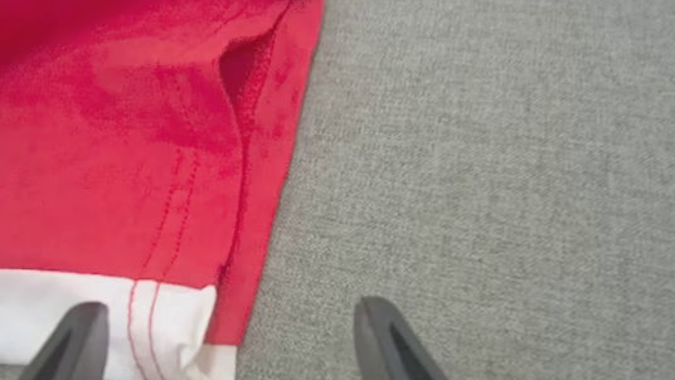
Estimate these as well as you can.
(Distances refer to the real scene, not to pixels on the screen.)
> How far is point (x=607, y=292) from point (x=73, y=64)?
Close to 15.3 centimeters.
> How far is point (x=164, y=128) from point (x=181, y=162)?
Close to 1.3 centimeters.
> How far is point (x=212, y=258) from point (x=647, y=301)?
Close to 9.1 centimeters.
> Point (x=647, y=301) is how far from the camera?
Close to 13.1 centimeters.
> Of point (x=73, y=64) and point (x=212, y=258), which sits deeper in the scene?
Point (x=73, y=64) is the more distant one.
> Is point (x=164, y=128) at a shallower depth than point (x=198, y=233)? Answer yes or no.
No
